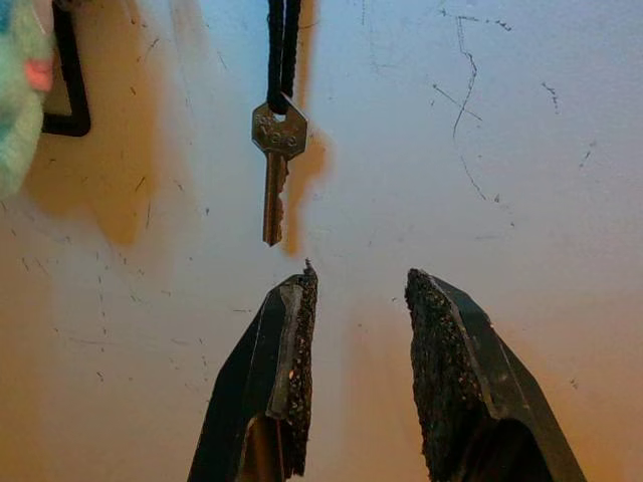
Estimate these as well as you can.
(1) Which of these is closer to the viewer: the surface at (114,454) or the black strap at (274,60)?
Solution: black strap at (274,60)
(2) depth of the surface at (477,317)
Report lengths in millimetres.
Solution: 81
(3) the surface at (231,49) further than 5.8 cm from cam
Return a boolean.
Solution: true
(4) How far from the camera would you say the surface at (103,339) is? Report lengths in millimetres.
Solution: 202
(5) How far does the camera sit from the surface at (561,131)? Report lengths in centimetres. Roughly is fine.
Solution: 13
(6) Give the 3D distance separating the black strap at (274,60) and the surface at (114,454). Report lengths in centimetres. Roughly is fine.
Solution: 24
